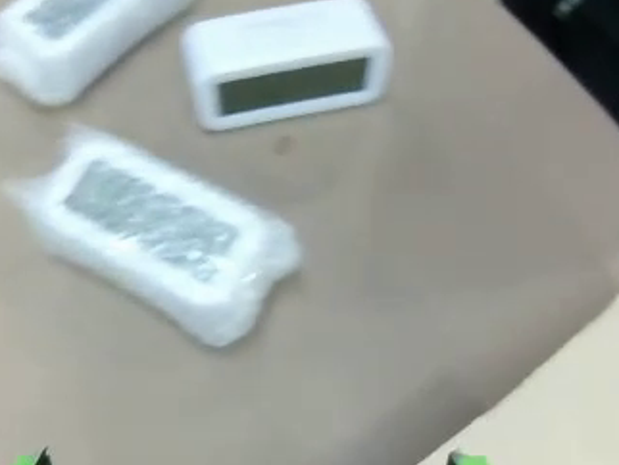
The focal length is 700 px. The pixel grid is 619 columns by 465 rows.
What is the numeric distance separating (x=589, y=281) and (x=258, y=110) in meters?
0.266

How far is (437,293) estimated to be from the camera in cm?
46.3

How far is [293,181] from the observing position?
19.19 inches

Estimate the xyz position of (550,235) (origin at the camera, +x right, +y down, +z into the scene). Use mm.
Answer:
(176, 1, 487)

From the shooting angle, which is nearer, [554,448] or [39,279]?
[554,448]

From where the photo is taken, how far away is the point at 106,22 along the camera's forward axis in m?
0.477

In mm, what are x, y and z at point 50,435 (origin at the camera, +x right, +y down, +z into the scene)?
(-162, 129, 406)

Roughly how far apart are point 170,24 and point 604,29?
1.341 feet

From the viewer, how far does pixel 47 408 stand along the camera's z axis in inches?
16.26

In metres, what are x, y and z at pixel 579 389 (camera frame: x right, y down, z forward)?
(0.134, 0.074, 0.319)

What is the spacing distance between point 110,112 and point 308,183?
0.518 feet

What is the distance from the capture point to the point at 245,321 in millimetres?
411

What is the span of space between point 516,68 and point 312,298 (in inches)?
10.22

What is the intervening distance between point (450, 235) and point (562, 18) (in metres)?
0.330

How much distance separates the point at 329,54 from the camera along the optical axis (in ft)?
1.475

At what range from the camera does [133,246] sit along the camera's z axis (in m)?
0.407

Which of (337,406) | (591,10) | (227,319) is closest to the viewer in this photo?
(227,319)

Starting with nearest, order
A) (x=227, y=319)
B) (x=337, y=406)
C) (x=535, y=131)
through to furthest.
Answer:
(x=227, y=319), (x=337, y=406), (x=535, y=131)

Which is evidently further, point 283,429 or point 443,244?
point 443,244

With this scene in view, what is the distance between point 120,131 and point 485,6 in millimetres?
322

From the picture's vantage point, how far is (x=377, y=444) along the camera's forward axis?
0.421 metres

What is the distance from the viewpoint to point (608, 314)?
0.332 metres
